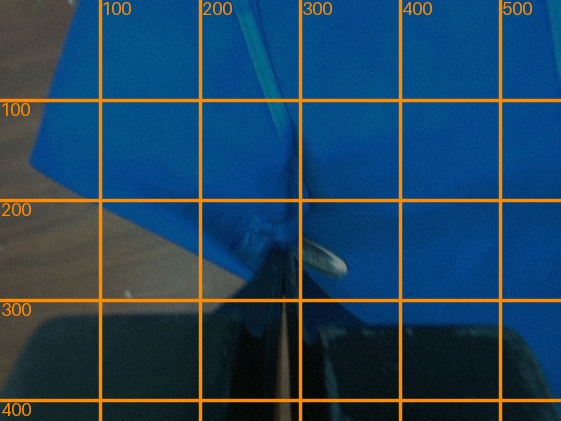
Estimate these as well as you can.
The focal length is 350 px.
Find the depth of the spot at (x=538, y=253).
Around 0.194 metres

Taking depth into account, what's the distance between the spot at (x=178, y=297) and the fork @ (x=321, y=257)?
Around 0.104 metres

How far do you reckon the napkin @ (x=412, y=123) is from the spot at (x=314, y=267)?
Around 0.102 metres

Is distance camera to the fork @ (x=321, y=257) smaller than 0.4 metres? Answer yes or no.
Yes

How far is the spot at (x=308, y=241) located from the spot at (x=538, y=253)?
Around 0.131 metres

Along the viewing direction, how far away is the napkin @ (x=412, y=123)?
Around 0.190 metres

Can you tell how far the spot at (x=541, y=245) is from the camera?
Around 0.193 metres

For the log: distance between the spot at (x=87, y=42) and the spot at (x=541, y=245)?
Around 0.293 metres

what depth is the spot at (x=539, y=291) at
Around 0.198 metres

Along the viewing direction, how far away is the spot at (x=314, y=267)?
Around 0.216 metres

